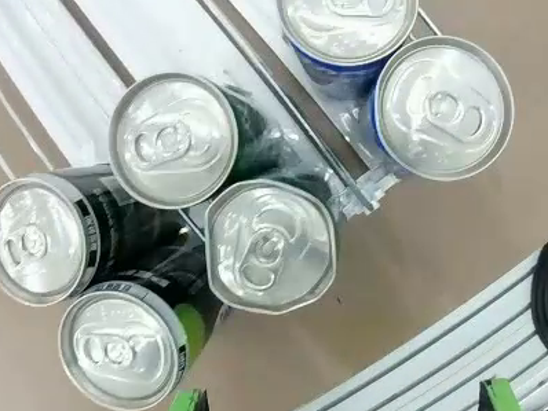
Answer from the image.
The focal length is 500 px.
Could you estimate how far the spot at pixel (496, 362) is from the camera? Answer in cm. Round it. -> 46cm
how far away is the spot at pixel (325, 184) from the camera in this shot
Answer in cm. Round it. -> 30cm
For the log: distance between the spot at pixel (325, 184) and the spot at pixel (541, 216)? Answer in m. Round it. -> 0.15m
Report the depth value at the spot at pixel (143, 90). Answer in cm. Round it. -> 18cm
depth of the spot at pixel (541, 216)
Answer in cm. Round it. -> 30cm
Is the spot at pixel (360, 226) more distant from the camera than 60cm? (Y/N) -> N
